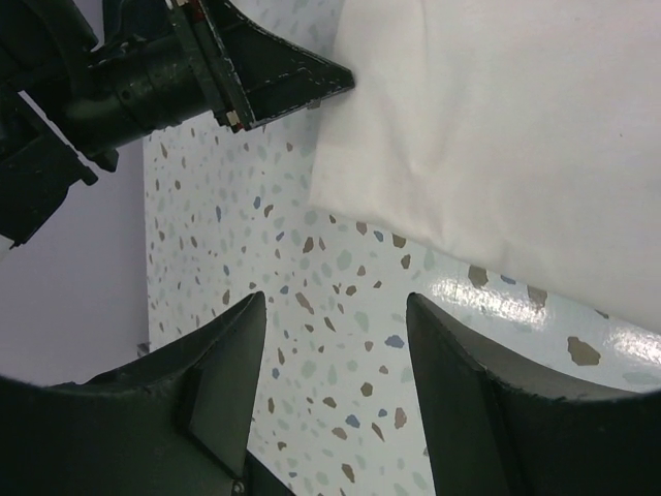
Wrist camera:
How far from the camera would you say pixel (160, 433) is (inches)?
2.5 in

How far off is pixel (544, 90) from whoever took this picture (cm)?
22.4 cm

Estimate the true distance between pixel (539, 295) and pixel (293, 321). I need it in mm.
255 mm

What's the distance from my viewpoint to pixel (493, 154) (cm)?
24.8 cm

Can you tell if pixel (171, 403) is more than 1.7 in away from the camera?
yep

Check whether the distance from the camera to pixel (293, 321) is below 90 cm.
yep

